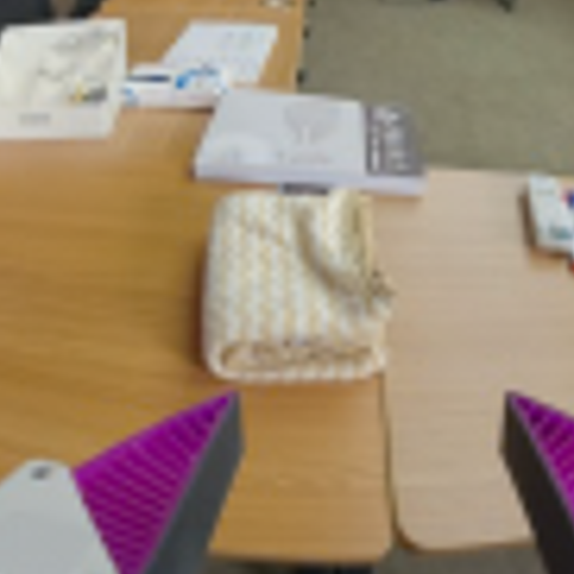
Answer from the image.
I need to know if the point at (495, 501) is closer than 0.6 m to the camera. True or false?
True.
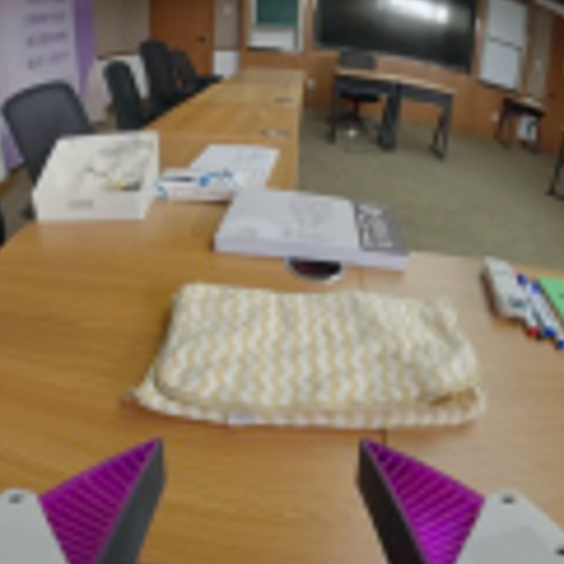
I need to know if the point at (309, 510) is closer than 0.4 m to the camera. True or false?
True.
